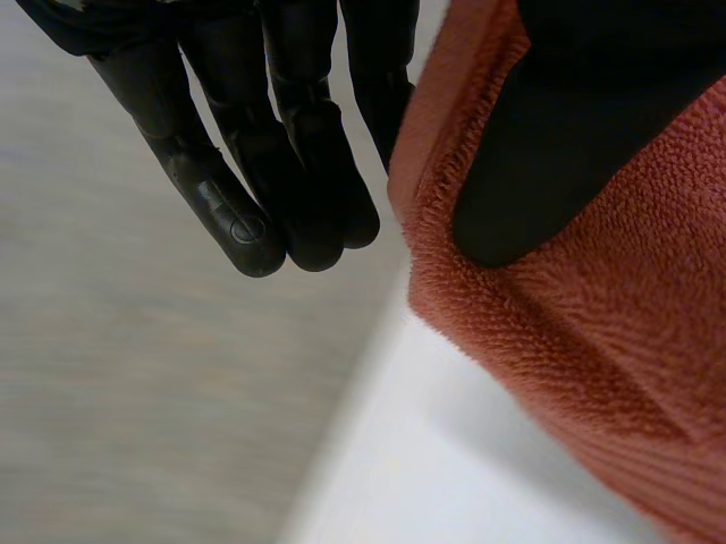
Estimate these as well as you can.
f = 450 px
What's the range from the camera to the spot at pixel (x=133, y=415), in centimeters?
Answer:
44.1
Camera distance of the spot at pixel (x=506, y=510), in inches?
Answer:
11.1
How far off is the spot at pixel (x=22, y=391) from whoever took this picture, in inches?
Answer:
16.0
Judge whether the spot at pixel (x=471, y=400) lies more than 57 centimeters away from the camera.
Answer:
No.
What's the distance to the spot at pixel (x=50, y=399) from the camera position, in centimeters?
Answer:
41.5
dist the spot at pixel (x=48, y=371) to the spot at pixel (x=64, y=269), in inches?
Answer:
3.8
